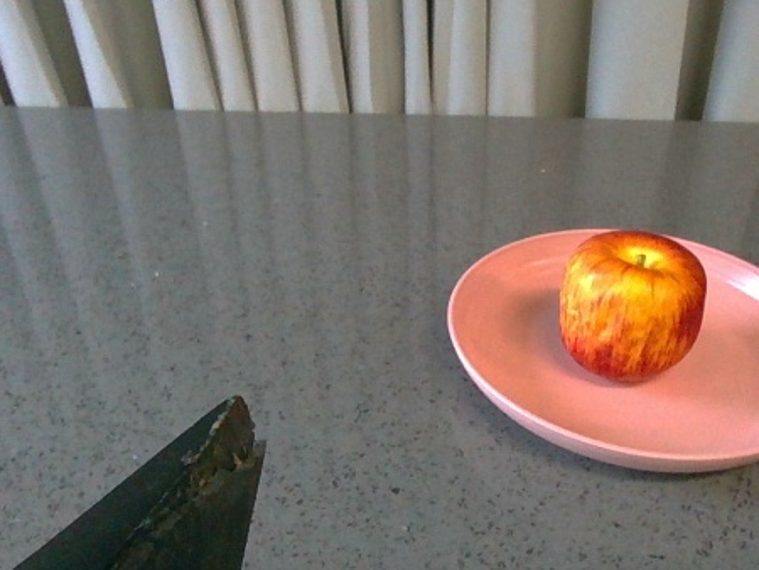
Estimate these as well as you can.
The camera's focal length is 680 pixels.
In this picture, the apple is left of the gripper or right? -> right
Along the gripper's pointing direction, would the apple lie beyond a 10 cm advance? (Y/N) -> Y
